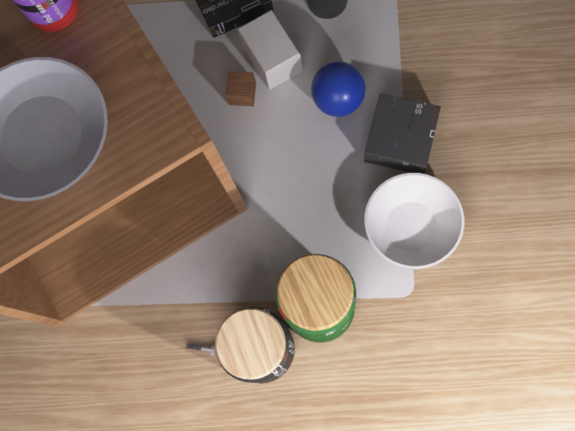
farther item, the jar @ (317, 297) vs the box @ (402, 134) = box
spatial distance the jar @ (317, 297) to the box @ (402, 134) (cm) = 26.6
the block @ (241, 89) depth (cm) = 91.3
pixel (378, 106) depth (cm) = 88.9
